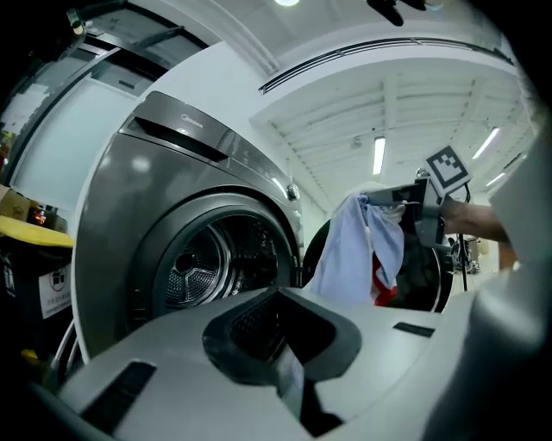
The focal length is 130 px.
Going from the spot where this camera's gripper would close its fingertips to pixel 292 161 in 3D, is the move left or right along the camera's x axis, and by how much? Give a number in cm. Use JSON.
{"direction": "right", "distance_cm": 47.4}

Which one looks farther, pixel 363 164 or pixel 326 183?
pixel 326 183

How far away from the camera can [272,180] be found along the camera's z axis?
0.370 metres

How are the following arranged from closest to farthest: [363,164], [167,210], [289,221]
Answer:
[167,210] < [289,221] < [363,164]

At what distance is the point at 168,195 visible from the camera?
0.150 m

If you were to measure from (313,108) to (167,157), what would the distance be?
8.038 ft

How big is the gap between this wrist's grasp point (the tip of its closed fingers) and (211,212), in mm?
172

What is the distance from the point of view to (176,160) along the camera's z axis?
0.160 meters

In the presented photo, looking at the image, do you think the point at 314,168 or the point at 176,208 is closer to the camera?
the point at 176,208

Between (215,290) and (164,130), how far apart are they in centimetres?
73.3

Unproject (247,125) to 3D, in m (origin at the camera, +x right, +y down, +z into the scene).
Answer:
(-0.339, -1.378, 1.559)

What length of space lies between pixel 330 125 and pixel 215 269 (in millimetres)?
2766

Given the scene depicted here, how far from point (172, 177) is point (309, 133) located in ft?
8.974

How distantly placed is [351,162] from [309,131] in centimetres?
152.2

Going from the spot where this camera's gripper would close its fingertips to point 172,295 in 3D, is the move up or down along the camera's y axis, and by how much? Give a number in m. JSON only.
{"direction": "down", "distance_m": 0.271}

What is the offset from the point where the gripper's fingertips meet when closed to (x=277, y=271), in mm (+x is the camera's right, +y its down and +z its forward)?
(14, 128, 362)

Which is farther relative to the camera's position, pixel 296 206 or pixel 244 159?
pixel 296 206

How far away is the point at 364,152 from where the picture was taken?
7.996 ft

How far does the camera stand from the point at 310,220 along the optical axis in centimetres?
366.9

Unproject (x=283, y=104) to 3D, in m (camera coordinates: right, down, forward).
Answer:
(0.163, -1.625, 1.411)

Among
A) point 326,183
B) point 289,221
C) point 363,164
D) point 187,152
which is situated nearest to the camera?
point 187,152

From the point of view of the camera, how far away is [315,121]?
1871 mm

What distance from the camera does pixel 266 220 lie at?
35.8cm

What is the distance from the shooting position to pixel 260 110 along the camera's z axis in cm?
149.5

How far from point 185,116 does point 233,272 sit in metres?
0.748

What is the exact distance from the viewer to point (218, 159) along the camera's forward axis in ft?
0.741

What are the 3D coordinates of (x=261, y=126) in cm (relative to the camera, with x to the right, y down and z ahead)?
(-15.4, -157.0, 181.2)
